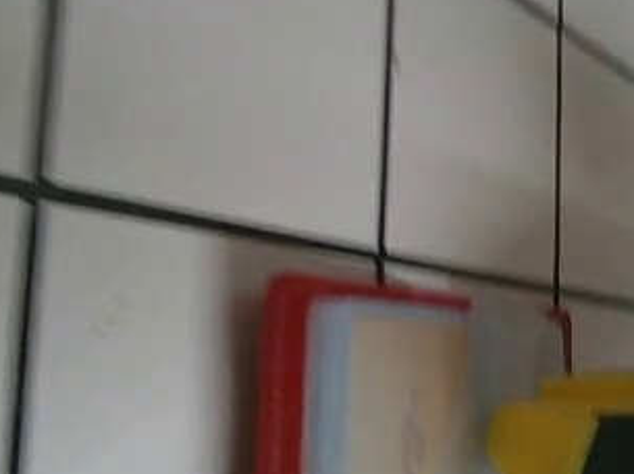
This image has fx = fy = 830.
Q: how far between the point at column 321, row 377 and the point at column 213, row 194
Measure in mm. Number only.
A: 48
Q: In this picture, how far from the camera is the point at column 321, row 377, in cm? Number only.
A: 18.7
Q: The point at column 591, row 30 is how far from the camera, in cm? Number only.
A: 32.9
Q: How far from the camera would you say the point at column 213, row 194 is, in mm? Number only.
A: 184
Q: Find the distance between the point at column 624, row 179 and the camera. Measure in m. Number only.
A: 0.344
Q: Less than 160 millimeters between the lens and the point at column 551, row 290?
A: No
